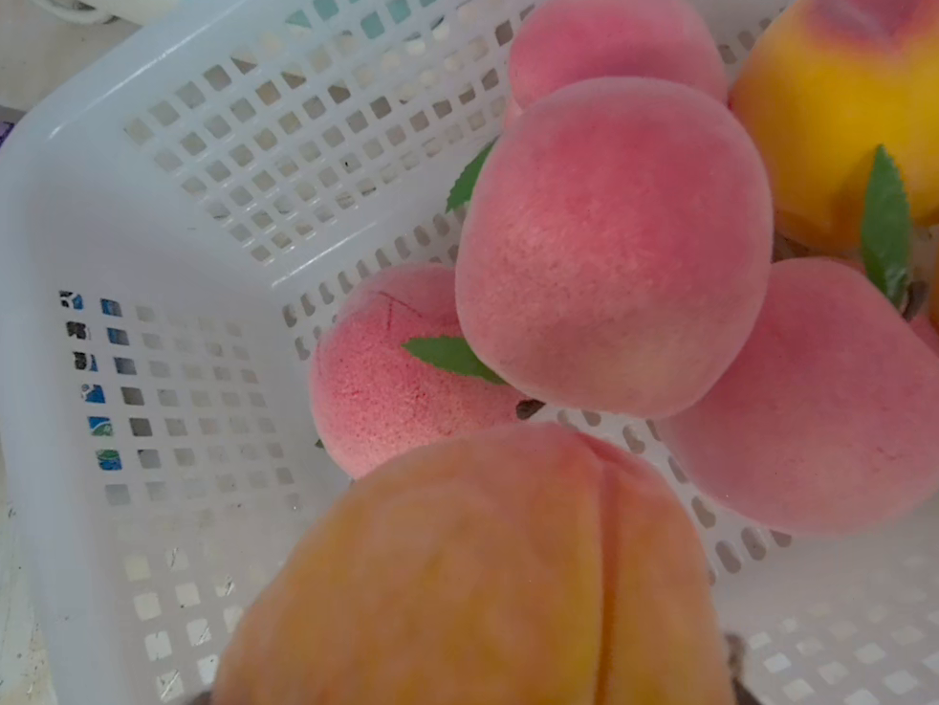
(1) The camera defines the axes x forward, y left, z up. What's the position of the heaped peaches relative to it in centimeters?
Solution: (13.4, -3.0, 2.2)
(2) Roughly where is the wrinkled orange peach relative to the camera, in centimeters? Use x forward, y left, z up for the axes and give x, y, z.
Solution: (7.4, 0.0, -2.6)
